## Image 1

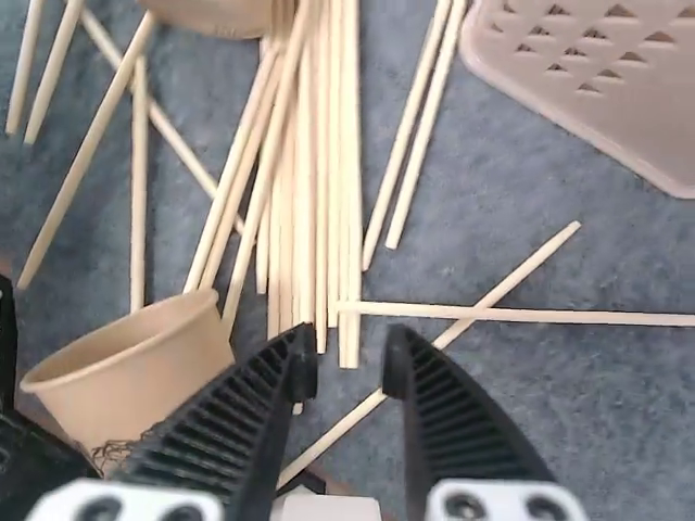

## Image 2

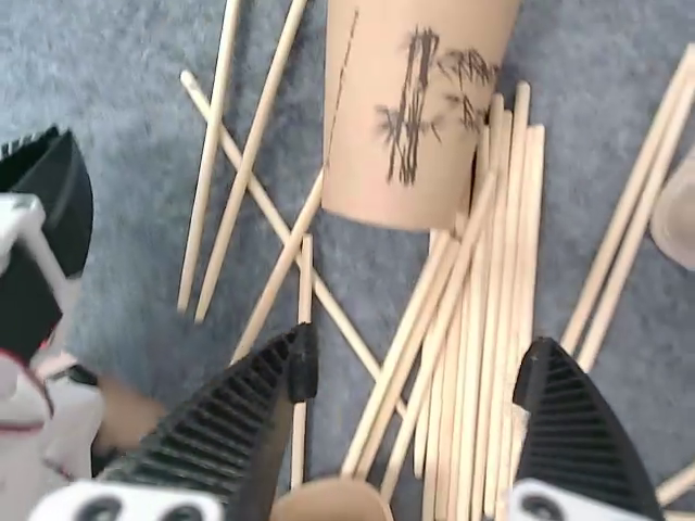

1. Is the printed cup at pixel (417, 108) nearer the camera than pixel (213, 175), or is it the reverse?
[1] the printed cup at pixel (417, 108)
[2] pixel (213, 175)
1
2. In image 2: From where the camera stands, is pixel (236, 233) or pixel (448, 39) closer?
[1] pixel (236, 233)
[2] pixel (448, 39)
2
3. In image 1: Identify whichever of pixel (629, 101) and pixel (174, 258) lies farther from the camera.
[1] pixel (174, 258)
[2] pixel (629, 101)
1
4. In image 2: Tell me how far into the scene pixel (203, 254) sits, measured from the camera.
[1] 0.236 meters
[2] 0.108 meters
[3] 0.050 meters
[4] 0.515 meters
1
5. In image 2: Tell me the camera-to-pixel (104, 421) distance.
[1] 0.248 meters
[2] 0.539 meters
1
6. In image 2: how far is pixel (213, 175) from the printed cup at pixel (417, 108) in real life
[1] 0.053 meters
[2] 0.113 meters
2
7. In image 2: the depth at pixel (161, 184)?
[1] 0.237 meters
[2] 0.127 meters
1
